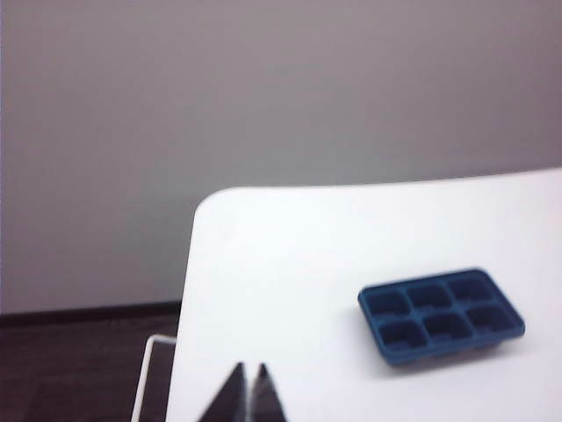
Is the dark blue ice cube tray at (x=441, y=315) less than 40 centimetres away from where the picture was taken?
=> yes
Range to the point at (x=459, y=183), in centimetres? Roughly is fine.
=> 47 centimetres
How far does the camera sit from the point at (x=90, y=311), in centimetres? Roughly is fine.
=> 110 centimetres
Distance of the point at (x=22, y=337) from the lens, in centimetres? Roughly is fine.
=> 111 centimetres
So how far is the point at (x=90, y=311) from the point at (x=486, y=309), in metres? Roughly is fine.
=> 1.08 metres
